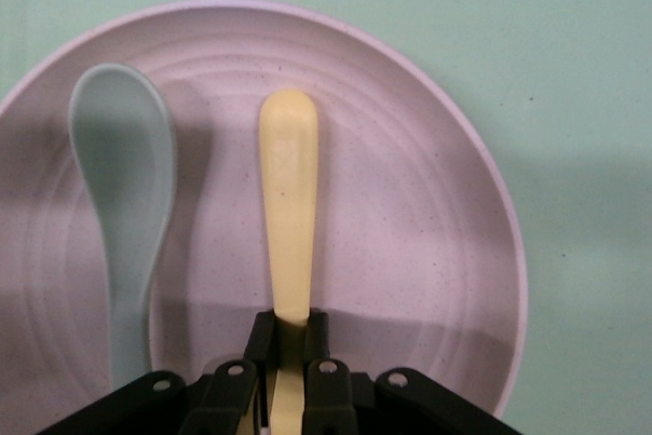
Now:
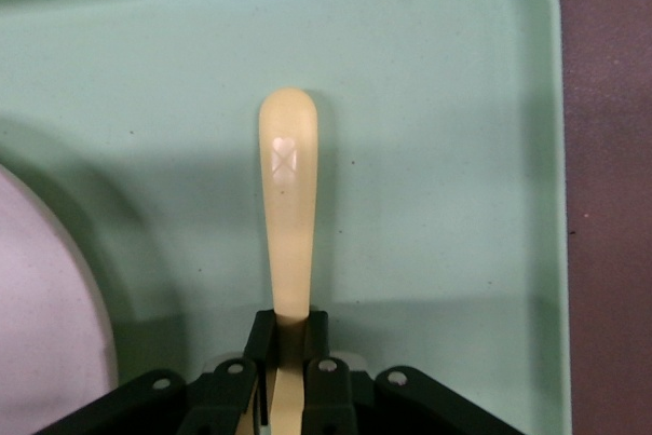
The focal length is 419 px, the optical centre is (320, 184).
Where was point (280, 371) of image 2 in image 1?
moved
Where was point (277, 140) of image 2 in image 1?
moved
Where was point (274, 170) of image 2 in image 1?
moved
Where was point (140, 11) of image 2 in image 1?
out of view
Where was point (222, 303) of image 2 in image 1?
[585, 290]
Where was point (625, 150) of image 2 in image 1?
out of view
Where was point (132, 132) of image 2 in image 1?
[539, 98]
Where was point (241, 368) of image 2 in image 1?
on the gripper
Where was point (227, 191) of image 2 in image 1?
[623, 178]
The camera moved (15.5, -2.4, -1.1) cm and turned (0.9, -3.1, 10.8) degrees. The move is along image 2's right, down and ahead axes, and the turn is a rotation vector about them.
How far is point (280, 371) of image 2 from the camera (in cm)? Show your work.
Match in image 1: it moved, so can't triangulate
Estimated depth ≈ 15.0 cm
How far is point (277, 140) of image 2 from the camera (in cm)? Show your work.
Match in image 1: it moved, so can't triangulate
Estimated depth ≈ 14.0 cm
